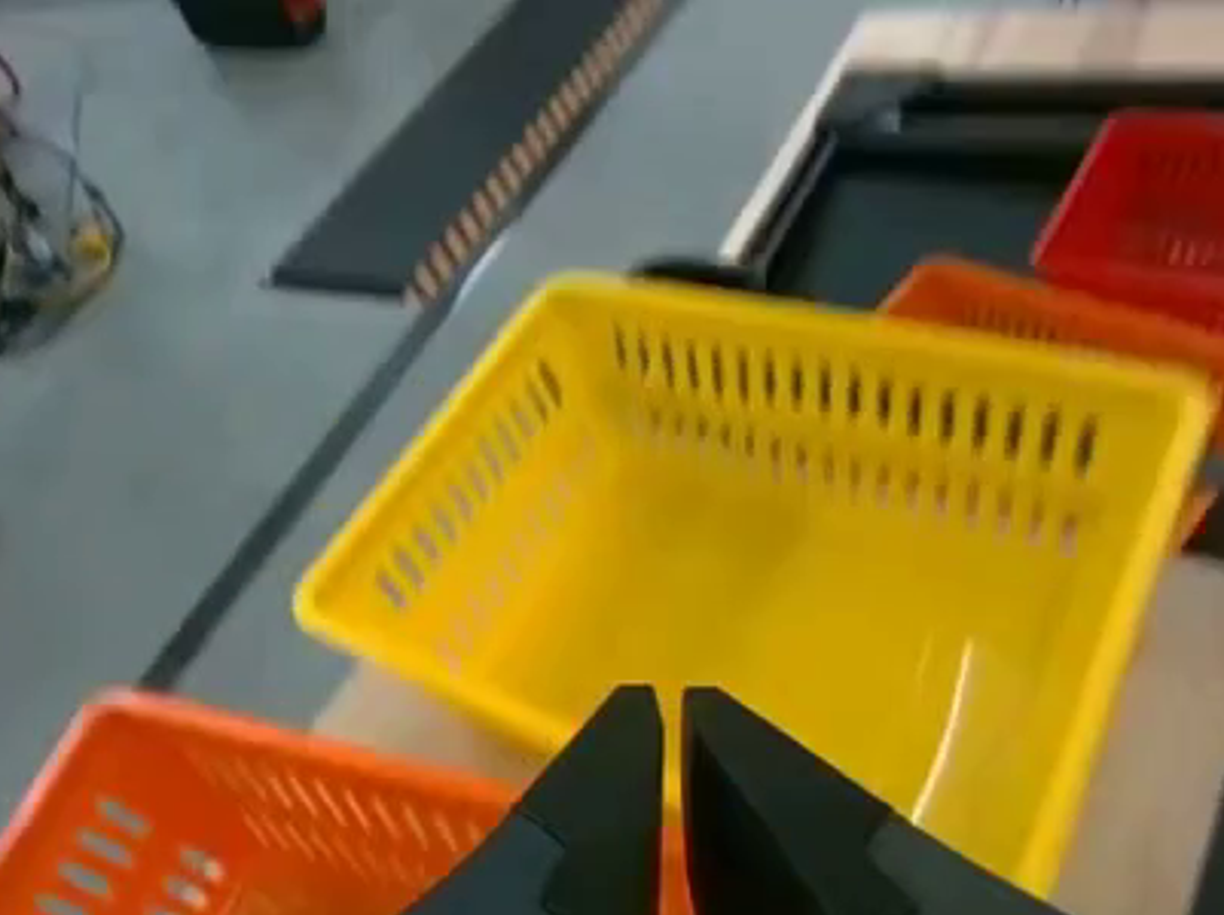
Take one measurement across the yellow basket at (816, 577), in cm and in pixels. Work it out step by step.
Physical span ≈ 15.3 cm
Edges: (402, 456), (1135, 635)
Apparent span = √((1135 - 402)² + (635 - 456)²) = 755 px
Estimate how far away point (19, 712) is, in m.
1.690
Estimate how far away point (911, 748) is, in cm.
21.7
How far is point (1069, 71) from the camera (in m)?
0.559
